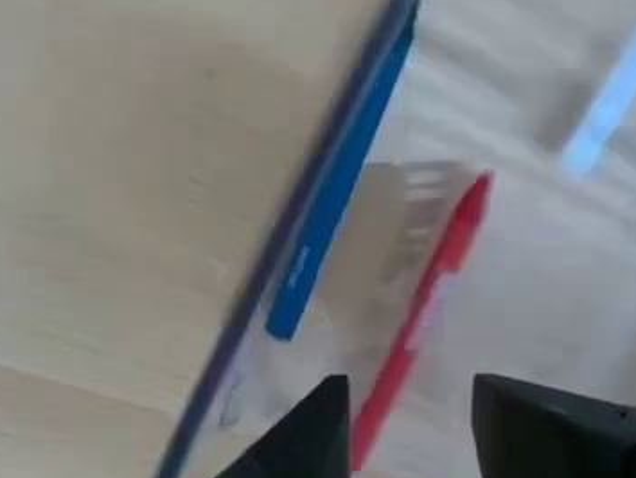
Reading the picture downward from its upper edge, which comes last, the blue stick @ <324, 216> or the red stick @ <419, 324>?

The red stick

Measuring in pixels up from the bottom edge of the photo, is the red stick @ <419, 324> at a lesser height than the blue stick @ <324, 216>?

Yes

